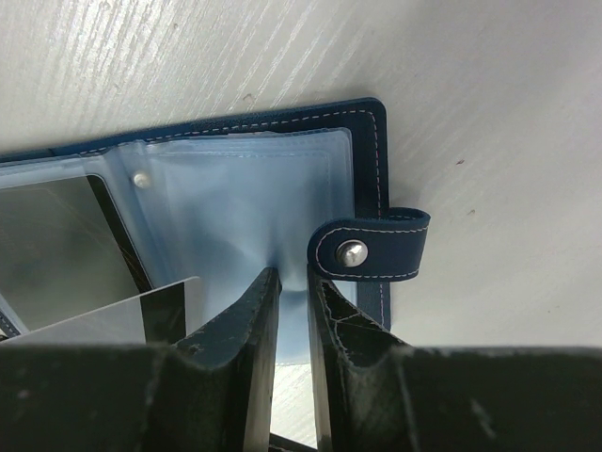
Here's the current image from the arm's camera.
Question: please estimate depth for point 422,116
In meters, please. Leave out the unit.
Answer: 0.125

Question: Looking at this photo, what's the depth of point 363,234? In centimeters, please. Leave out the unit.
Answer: 12.2

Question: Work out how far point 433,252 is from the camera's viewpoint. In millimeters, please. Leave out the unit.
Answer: 154

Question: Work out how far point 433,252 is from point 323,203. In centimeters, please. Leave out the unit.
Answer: 5.1

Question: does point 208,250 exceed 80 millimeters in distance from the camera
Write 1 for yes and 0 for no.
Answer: 1

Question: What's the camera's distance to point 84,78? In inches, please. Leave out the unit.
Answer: 4.6

